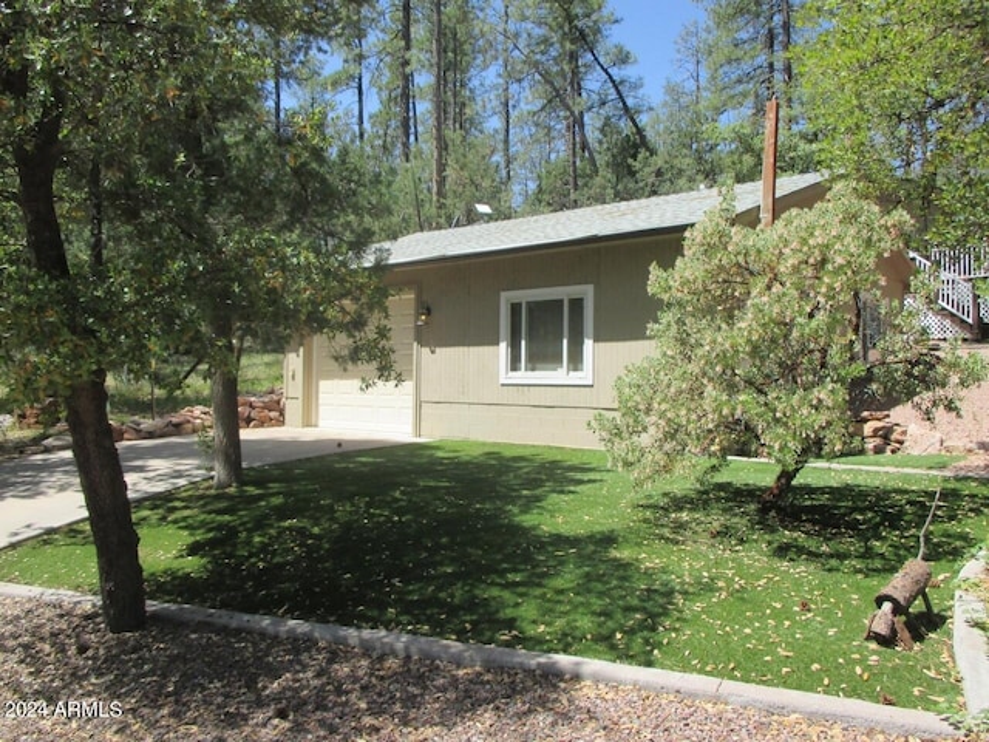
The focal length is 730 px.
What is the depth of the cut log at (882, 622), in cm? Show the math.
Endpoints: (886, 601), (880, 644)
Actual size: about 23.3 cm
Size in pixels = sqrt((886 - 880)^2 + (644 - 601)^2) = 43 px
Depth = focal length * actual size / size in pixels = 730 * 23.3 / 43 = 395.6 cm
